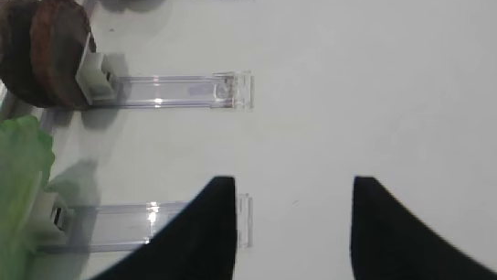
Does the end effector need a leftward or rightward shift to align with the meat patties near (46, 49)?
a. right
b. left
b
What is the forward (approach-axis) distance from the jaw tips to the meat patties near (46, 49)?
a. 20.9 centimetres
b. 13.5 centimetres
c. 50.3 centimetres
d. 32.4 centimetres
a
